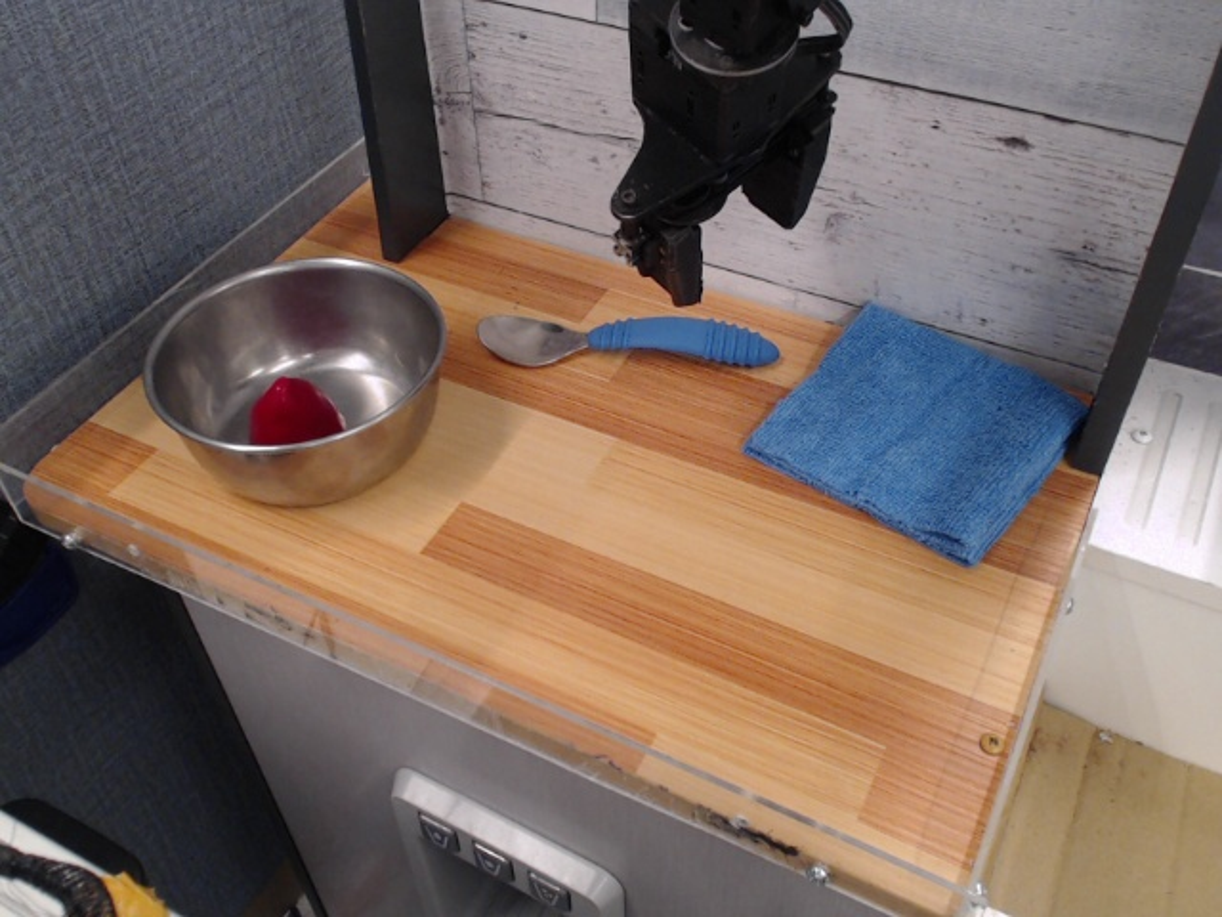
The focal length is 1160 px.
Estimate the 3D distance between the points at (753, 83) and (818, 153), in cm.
7.9
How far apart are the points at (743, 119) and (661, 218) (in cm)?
4.3
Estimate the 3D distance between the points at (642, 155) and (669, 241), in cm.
3.0
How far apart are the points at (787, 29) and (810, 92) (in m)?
0.05
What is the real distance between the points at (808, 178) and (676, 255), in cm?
6.9
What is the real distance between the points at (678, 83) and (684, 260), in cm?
6.2
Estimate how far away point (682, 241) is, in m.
0.40
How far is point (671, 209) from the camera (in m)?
0.40
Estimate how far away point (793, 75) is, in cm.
40.7
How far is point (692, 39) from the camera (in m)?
0.36
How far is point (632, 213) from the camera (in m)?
0.38
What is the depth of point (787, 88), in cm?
40.5
